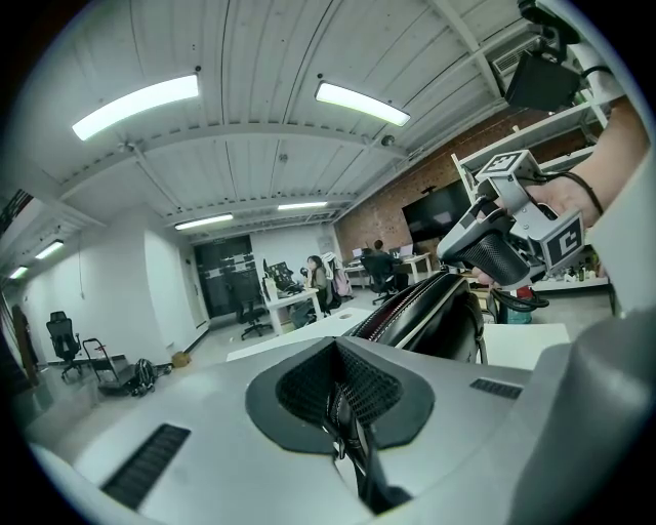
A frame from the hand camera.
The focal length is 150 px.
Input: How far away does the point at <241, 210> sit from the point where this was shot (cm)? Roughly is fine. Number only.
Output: 276
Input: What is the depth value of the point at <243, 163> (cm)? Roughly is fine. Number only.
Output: 182
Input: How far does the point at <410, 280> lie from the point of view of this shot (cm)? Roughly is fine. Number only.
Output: 294
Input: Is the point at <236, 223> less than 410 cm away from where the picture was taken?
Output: Yes
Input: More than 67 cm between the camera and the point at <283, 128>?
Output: Yes
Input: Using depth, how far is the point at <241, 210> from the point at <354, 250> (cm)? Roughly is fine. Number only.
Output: 291
